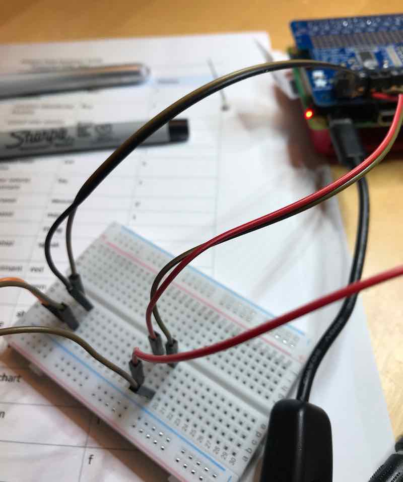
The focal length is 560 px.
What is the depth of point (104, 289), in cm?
28.7
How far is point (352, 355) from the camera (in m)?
0.272
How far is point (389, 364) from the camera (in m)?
0.271
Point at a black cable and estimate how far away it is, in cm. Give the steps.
Location: (155, 127)
Edges: (45, 240), (319, 61)
Size in the image = sqrt((319 - 45)^2 + (240 - 61)^2) = 327 px
Physical size: about 12.5 cm
Depth = focal length * physical size / size in the image = 560 * 12.5 / 327 = 21.4 cm
